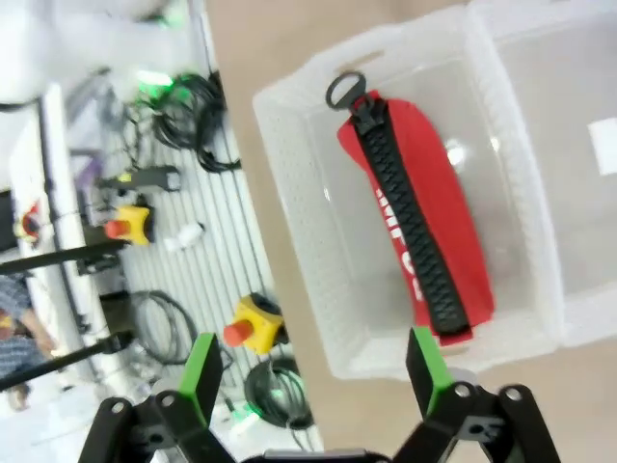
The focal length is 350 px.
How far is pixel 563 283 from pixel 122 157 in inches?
32.96

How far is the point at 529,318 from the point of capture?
0.907ft

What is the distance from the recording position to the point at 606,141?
0.231m

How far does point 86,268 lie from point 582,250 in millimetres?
968

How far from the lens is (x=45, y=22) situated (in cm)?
32.5

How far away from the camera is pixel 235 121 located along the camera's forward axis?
41.8 centimetres

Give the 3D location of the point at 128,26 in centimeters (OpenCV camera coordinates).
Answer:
(-32.9, -38.0, 48.4)

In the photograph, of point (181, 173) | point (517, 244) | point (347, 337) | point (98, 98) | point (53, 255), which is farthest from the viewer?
point (98, 98)

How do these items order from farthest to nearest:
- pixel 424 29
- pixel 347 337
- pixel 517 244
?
pixel 347 337 → pixel 517 244 → pixel 424 29

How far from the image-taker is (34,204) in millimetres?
857

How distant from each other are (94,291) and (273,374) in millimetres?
534

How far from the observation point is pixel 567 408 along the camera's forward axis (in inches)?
10.98

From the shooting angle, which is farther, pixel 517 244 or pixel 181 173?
pixel 181 173

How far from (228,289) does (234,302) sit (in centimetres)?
2.7

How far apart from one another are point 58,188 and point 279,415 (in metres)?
0.806

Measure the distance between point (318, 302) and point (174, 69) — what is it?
542mm

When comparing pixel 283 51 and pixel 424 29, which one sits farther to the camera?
pixel 283 51

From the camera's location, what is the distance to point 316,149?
1.228 ft

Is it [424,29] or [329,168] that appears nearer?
[424,29]

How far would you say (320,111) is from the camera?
1.197 ft

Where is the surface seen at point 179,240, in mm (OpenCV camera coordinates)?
(-257, 5, 647)

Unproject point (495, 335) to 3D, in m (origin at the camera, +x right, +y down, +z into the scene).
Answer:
(0.167, 0.089, 0.282)

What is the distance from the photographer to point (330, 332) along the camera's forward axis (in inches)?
12.94
